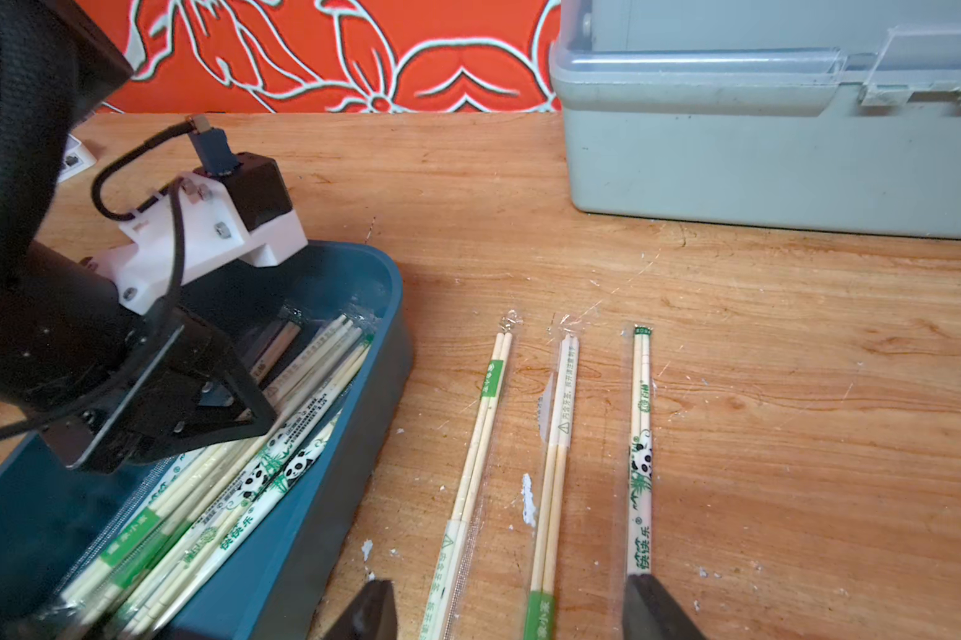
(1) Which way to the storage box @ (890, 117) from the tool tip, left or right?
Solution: Right
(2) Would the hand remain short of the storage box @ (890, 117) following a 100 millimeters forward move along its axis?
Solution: Yes
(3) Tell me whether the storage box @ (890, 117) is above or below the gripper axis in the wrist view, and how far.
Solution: Up 99 millimeters
